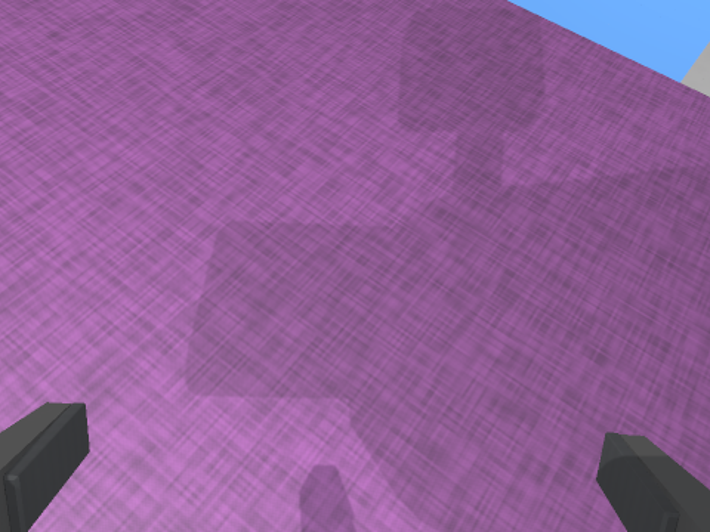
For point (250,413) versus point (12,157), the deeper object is point (12,157).
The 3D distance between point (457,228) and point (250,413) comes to 126 mm.
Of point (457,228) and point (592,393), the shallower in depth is point (592,393).
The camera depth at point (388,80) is 318 mm.
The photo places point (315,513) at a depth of 191 mm.
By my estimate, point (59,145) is 268 mm from the camera.
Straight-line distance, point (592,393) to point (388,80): 196 mm.
